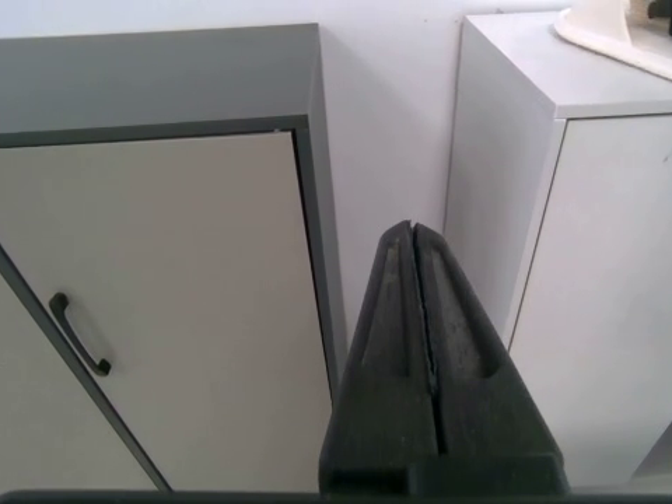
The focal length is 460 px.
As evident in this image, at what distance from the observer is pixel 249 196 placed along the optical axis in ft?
1.028

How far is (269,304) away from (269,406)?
0.480 ft

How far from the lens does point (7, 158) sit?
29.8 centimetres

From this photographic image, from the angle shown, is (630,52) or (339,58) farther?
(339,58)

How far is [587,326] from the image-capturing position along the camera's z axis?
1.318ft

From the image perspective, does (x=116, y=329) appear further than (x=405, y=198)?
No

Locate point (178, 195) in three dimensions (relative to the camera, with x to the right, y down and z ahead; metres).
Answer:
(-0.103, -0.037, 0.312)

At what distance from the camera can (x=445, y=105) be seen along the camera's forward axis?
0.547 metres

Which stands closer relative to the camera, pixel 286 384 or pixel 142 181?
pixel 142 181

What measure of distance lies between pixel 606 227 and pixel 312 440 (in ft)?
1.228

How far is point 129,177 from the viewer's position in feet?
1.002

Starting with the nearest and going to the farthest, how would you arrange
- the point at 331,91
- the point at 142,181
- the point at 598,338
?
the point at 142,181 < the point at 598,338 < the point at 331,91

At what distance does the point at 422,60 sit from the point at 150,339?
0.402 meters

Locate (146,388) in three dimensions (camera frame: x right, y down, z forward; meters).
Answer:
(-0.176, 0.127, 0.439)

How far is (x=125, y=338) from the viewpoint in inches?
15.54

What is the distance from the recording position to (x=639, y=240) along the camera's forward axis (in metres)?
0.343

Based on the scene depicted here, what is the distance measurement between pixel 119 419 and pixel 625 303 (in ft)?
1.617

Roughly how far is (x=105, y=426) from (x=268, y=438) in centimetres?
16.3

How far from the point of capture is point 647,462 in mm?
619

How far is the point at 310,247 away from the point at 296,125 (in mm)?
91

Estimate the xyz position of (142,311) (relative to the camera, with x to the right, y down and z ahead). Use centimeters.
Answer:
(-15.3, 4.7, 37.5)

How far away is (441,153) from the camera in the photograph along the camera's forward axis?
58.2 centimetres

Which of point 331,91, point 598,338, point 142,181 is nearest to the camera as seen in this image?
point 142,181
